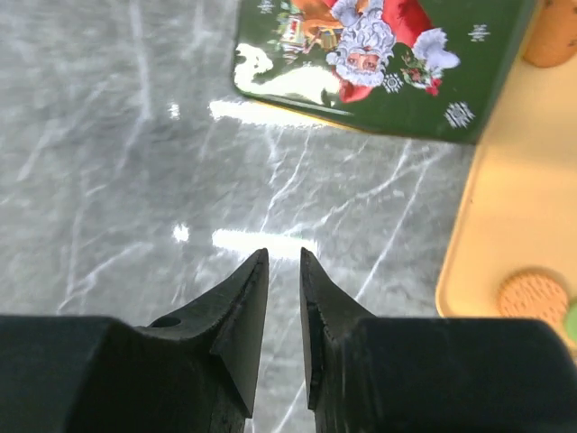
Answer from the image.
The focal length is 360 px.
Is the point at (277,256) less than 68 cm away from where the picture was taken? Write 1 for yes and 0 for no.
1

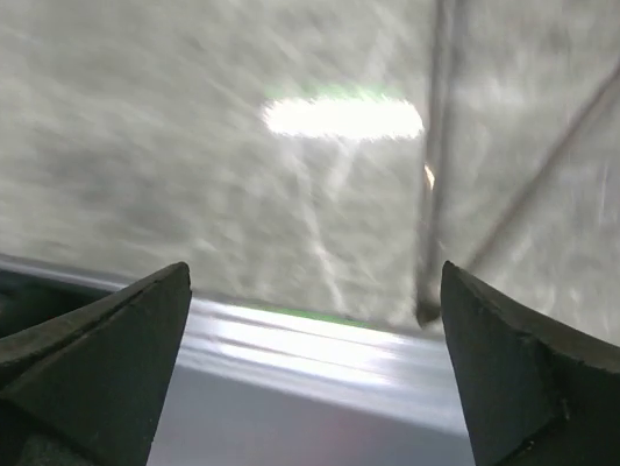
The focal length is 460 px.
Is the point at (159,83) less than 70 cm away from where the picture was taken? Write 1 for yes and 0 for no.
1

